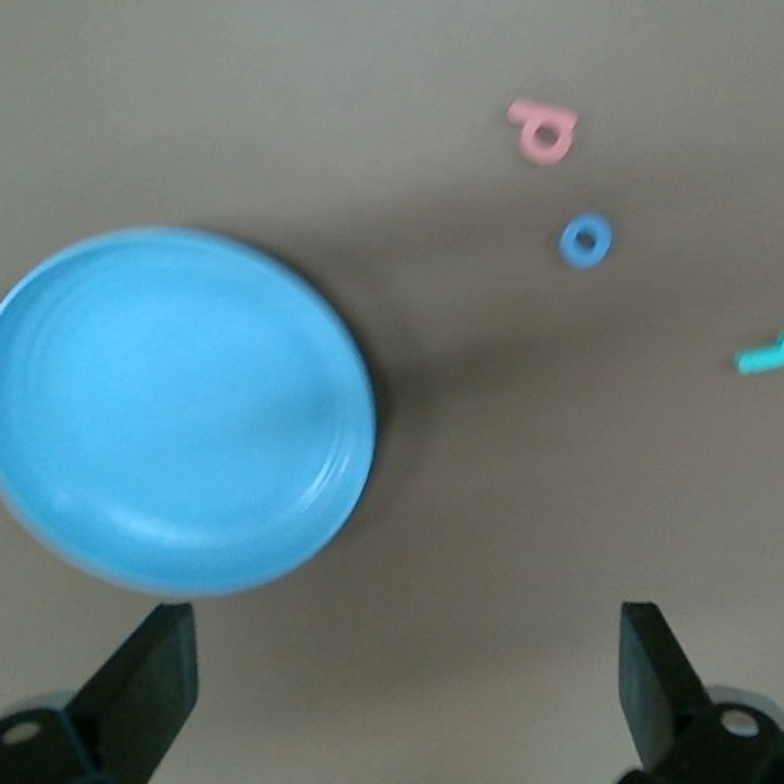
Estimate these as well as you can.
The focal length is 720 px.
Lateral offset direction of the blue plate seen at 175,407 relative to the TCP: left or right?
left

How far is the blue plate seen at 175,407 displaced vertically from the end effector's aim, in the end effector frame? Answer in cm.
up by 1.1 cm

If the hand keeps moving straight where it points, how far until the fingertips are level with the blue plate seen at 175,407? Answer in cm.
around 21.4 cm

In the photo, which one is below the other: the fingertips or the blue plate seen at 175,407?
the fingertips

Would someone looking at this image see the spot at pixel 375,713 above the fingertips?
no

